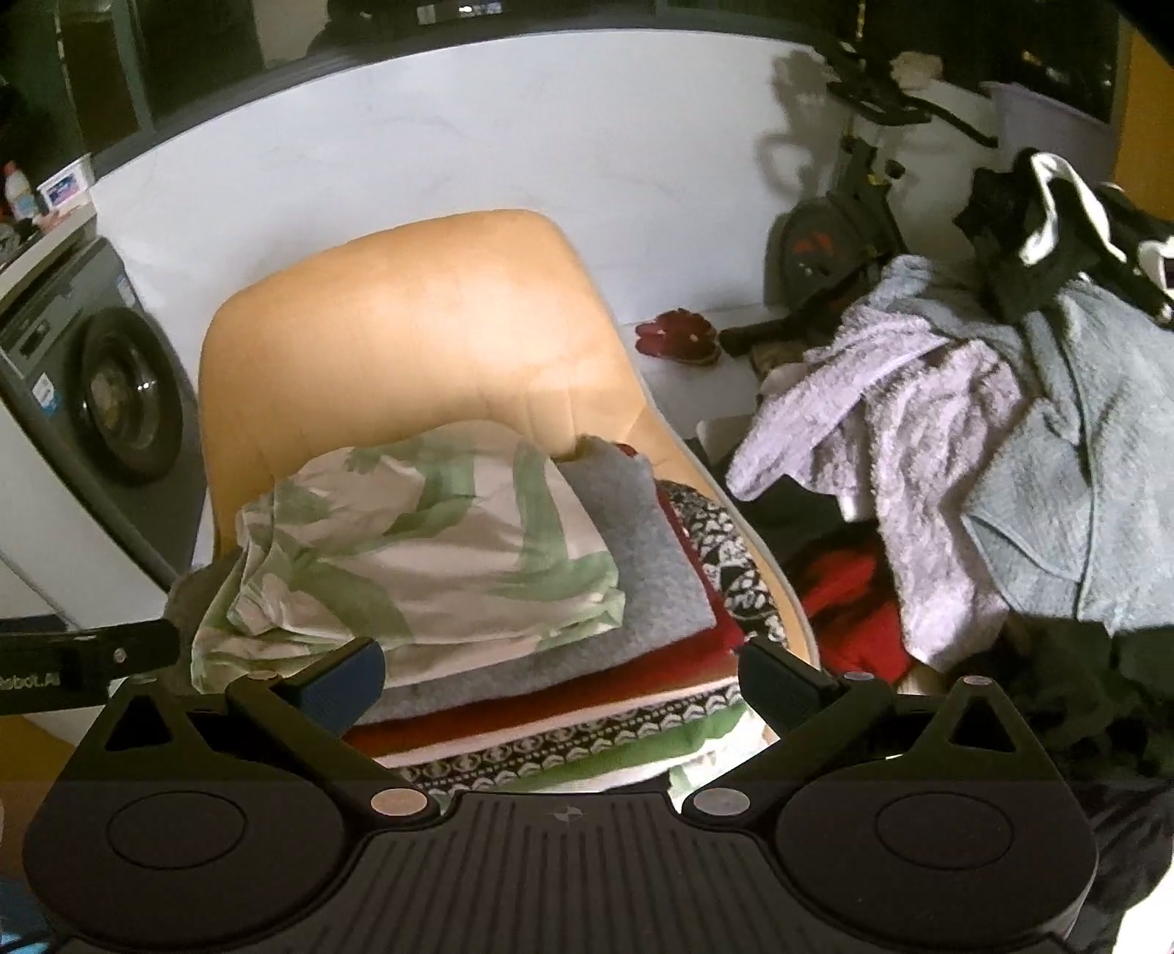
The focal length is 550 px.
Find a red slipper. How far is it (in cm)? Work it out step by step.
Pixel: (674, 333)
Opposite edges: (636, 341), (721, 355)
Size in the image = sqrt((721 - 636)^2 + (355 - 341)^2) = 86 px
Physical size: about 27.2 cm
Distance = focal length * physical size / size in the image = 550 * 27.2 / 86 = 174.0 cm
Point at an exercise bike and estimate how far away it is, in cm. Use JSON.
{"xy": [844, 235], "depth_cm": 120.6}
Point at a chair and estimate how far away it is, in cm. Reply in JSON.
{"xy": [409, 322], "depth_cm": 49.9}
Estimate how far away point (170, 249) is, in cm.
111.5
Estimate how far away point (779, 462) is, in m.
0.529
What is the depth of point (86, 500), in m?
0.909
